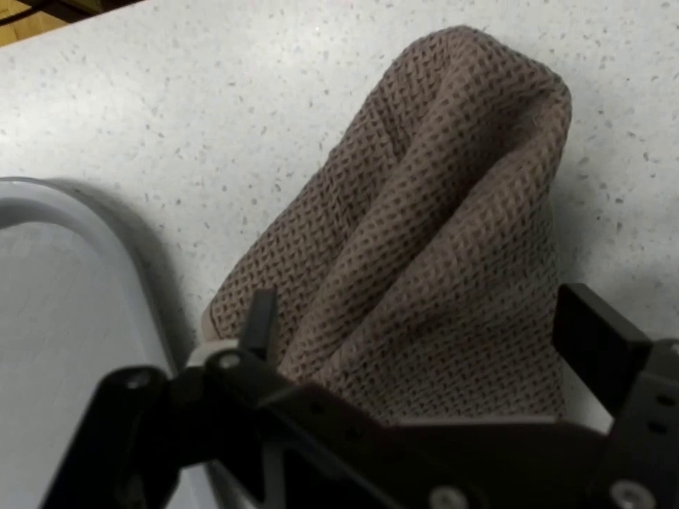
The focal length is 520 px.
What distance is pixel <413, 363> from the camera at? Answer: 0.193 m
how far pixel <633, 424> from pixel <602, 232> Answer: 0.153 m
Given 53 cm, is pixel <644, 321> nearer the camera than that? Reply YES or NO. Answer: YES
